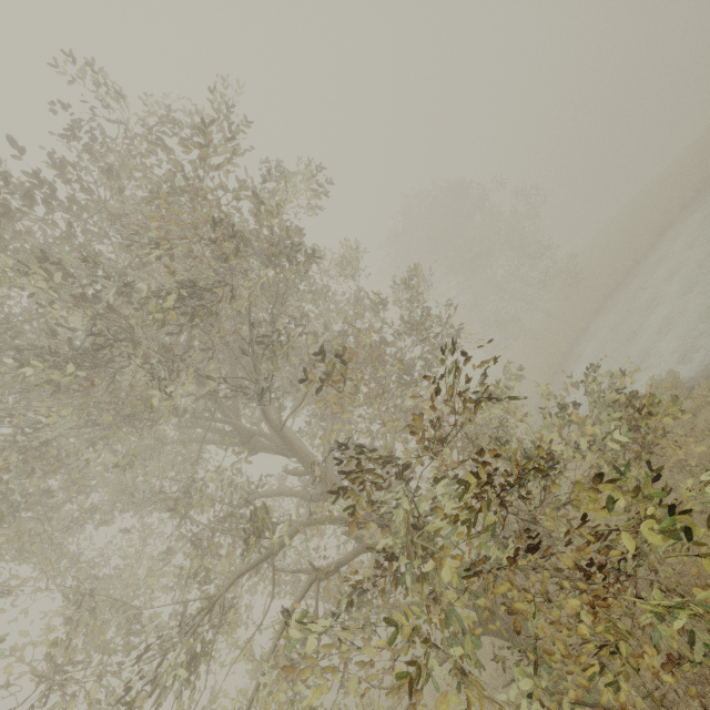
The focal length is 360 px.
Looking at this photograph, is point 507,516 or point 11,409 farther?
point 11,409

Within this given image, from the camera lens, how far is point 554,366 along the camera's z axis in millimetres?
23719

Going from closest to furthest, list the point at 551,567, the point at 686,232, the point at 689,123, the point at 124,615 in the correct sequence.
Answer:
1. the point at 551,567
2. the point at 124,615
3. the point at 686,232
4. the point at 689,123

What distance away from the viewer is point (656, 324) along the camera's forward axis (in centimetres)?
1630

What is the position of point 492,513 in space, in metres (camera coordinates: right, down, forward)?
(3.96, 4.57, 10.27)

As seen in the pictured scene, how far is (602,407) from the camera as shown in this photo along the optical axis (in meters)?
6.53

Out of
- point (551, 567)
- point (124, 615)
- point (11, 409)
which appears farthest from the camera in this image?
point (124, 615)

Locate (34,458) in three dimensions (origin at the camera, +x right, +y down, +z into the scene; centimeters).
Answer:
(-462, 150, 512)

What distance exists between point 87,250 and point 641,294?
82.1 ft

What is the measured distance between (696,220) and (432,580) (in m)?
26.8

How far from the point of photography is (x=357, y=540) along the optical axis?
20.6 ft

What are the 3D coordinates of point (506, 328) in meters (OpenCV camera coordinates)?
(12.01, -2.07, 28.16)

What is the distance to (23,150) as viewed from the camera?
4.81 metres

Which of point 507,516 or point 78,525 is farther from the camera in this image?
point 78,525

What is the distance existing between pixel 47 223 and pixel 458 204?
2911cm

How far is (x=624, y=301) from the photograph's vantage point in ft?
70.7

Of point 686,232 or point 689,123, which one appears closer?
point 686,232
